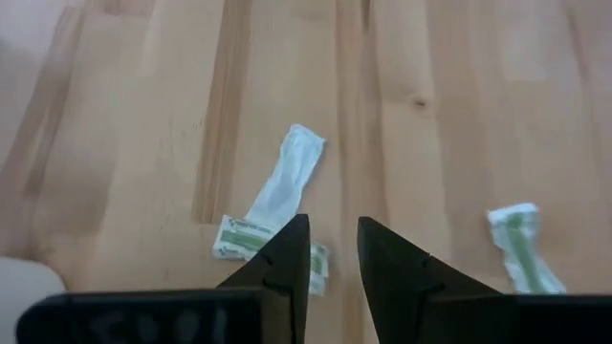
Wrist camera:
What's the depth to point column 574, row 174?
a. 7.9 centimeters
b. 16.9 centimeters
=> b
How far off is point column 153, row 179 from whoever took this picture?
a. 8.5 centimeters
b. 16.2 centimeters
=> b
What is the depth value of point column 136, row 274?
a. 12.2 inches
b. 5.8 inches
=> b
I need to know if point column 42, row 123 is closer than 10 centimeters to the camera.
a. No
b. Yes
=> a
